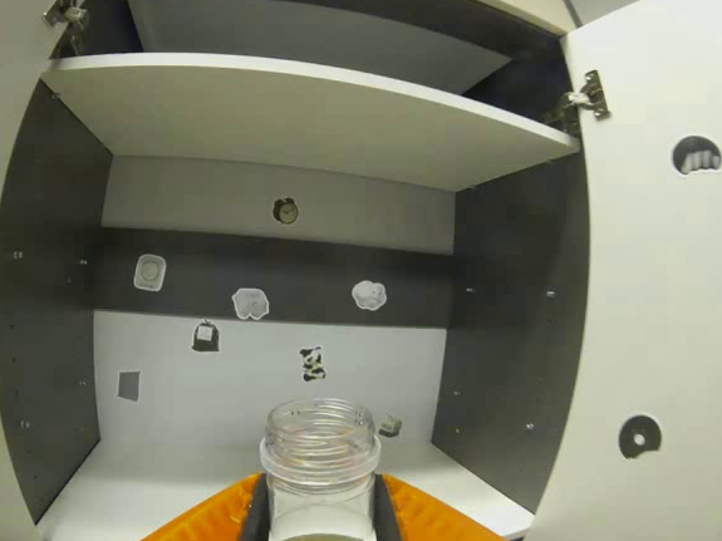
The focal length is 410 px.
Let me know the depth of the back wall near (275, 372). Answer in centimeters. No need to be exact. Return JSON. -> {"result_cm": 46}
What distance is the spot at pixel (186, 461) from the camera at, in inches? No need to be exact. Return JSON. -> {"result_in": 16}
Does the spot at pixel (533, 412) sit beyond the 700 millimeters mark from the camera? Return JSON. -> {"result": false}
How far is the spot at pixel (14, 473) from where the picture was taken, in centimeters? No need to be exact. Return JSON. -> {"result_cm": 15}
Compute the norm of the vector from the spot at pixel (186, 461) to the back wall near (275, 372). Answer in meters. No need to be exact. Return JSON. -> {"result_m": 0.17}
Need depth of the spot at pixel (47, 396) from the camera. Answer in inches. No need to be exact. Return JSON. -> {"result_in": 10}
